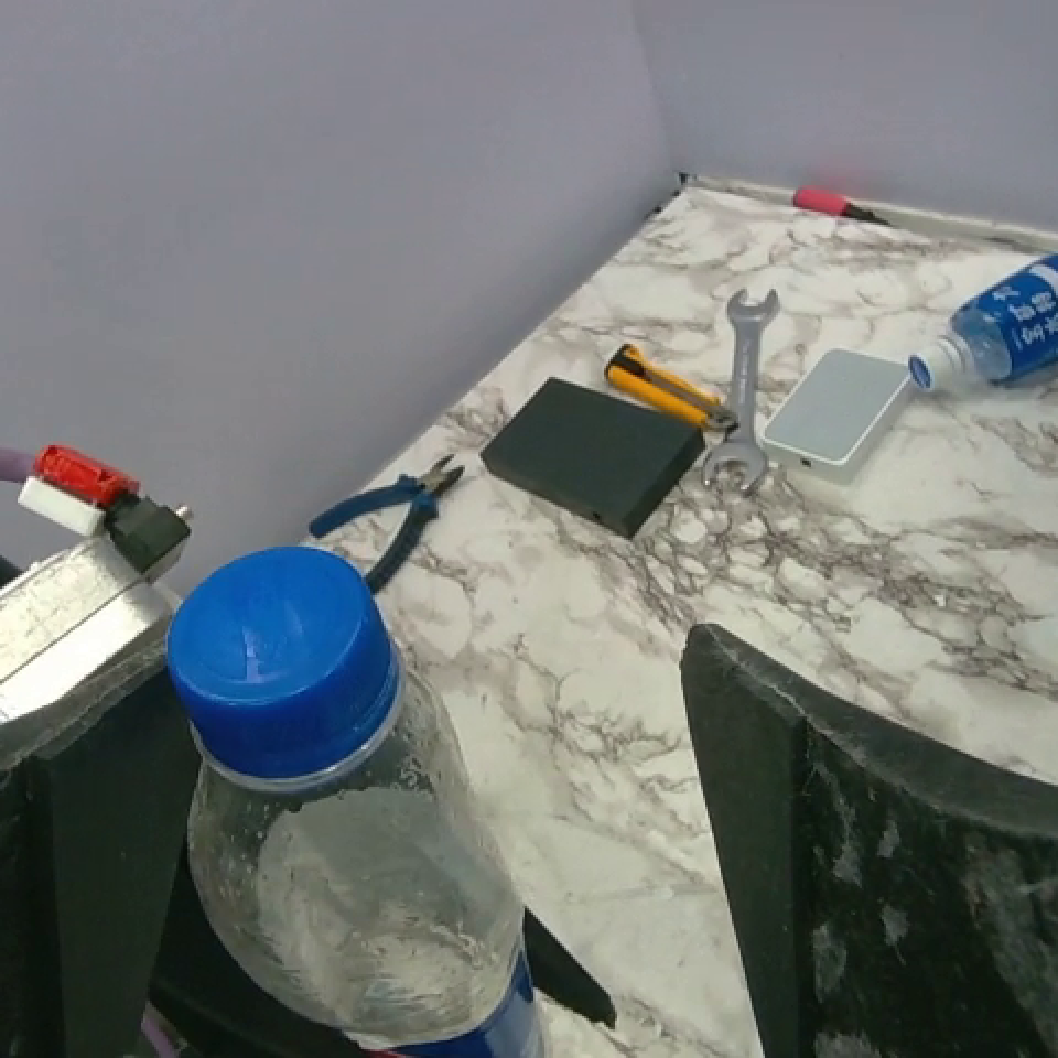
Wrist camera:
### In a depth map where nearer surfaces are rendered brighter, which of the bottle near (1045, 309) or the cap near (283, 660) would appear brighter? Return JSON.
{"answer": "the cap"}

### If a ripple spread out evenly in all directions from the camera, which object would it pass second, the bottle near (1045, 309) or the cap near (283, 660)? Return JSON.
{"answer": "the bottle"}

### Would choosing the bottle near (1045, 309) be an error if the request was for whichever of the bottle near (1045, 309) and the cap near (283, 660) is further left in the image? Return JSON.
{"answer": "yes"}

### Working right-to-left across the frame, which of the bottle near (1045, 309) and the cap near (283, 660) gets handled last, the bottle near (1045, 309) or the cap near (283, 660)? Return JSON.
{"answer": "the cap"}

